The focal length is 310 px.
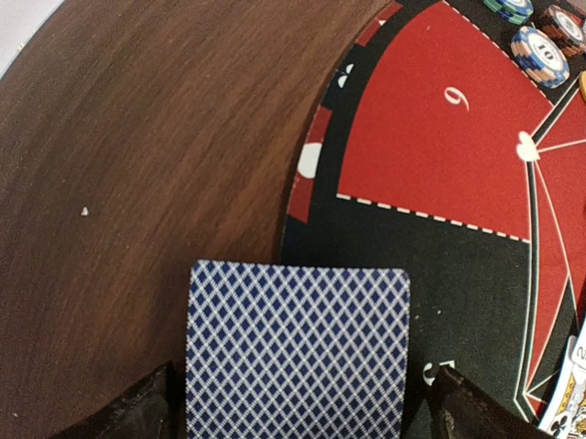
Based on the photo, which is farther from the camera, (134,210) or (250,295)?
(134,210)

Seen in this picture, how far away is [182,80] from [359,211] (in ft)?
0.305

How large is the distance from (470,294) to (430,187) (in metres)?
0.043

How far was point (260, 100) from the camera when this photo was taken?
0.116 metres

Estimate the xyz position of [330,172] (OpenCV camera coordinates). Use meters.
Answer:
(0.011, -0.020, 0.109)

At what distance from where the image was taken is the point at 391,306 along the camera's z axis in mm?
81

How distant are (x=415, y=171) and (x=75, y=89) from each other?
0.538 feet

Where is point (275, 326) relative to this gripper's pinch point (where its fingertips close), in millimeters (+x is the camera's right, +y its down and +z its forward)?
(-8, -27, -14)

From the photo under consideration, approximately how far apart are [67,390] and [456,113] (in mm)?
206

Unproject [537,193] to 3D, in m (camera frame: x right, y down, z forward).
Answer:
(0.109, -0.016, 0.113)

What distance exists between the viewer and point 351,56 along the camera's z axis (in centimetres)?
12.0

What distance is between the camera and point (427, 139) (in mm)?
114

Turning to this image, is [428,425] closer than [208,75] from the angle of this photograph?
Yes

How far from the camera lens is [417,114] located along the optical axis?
116mm

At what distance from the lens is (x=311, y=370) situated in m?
0.077

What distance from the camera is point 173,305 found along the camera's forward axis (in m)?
0.101

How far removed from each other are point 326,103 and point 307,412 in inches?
4.23

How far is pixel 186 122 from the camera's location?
11.3 cm

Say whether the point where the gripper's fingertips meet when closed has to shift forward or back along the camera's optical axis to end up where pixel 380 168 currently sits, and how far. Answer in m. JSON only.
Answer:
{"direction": "forward", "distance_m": 0.017}

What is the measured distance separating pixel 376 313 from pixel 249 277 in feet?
0.119

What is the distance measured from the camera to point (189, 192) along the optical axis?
10.8cm

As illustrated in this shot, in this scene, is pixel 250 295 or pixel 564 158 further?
pixel 564 158

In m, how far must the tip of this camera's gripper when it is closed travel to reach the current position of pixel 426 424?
0.051

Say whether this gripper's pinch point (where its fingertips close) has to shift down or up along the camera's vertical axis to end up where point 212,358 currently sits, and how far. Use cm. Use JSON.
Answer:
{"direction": "up", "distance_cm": 1.7}

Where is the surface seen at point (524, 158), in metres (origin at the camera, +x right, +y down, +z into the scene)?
(0.104, -0.033, 0.116)
